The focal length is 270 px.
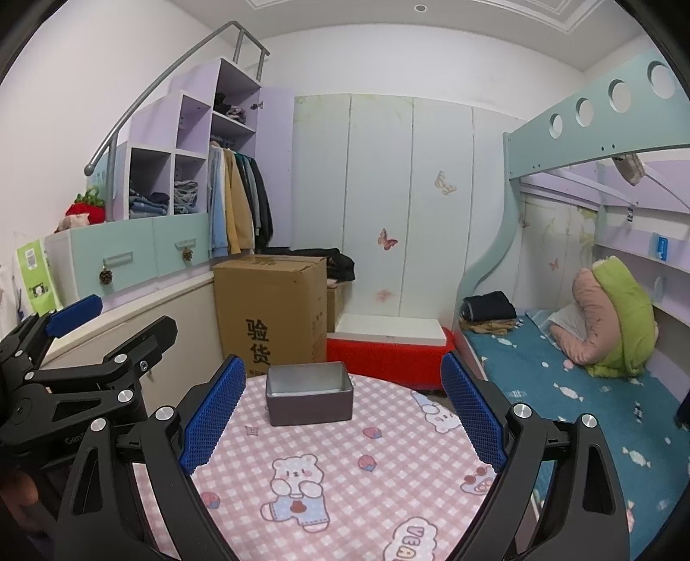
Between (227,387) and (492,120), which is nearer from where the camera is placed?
(227,387)

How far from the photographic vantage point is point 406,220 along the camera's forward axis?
1.582m

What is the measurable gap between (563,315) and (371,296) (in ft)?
4.141

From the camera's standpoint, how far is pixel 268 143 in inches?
59.24

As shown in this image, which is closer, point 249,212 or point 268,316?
point 268,316

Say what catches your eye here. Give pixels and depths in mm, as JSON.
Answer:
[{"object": "tablecloth", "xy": [345, 475], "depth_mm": 309}]

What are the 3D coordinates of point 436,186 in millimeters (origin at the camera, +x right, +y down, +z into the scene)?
(596, -626, 1489)

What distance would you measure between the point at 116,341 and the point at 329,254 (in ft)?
3.594

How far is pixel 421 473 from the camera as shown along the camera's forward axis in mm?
303

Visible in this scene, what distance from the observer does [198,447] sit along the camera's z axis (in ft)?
0.217

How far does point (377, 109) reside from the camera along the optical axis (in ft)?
4.660

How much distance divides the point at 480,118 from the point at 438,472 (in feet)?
6.100

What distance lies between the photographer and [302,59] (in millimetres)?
1376

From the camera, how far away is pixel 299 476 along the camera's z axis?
0.997 feet

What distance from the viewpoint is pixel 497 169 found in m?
1.370

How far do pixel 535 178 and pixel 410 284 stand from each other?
1.142 metres

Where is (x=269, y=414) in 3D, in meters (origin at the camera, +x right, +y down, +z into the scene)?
(-0.115, 0.208, 0.394)

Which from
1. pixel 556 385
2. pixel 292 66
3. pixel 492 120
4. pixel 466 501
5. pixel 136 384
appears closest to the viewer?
pixel 136 384
